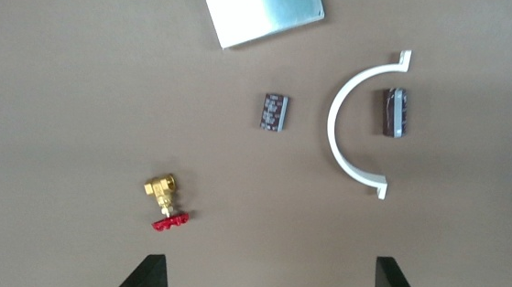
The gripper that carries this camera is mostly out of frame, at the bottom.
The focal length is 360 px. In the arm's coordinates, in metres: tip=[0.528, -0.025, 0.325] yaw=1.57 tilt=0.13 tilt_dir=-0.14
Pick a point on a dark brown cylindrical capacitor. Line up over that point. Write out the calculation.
Dark brown cylindrical capacitor: pixel (395, 97)
Spot straight below the gripper: (290, 133)
Offset right in the image ≈ 0.134 m
Offset up in the image ≈ 0.051 m
Image right, in the arm's axes = (cos(yaw), sin(yaw)) = (cos(1.57), sin(1.57)) = (0.001, 1.000)
Image up, in the arm's axes = (-sin(yaw), cos(yaw)) = (-1.000, 0.001)
Move = offset right × image right + offset up × image up = 0.134 × (0.001, 1.000) + 0.051 × (-1.000, 0.001) = (-0.051, 0.134) m
New position = tip + move = (0.528, -0.025) + (-0.051, 0.134) = (0.477, 0.109) m
Length of the move = √((-0.051)² + 0.134²) = 0.143 m
Lined up before moving (within 0.02 m)? 0.143 ≥ 0.02, so no
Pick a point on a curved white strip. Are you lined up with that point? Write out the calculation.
Curved white strip: pixel (370, 179)
Spot straight below the gripper: (290, 133)
Offset right in the image ≈ 0.109 m
Offset up in the image ≈ -0.062 m
Image right, in the arm's axes = (cos(yaw), sin(yaw)) = (cos(1.57), sin(1.57)) = (0.001, 1.000)
Image up, in the arm's axes = (-sin(yaw), cos(yaw)) = (-1.000, 0.001)
Move = offset right × image right + offset up × image up = 0.109 × (0.001, 1.000) + (-0.062) × (-1.000, 0.001) = (0.062, 0.109) m
New position = tip + move = (0.528, -0.025) + (0.062, 0.109) = (0.590, 0.084) m
Length of the move = √(0.062² + 0.109²) = 0.125 m
Lined up (within 0.02 m)? 0.125 ≥ 0.02, so no
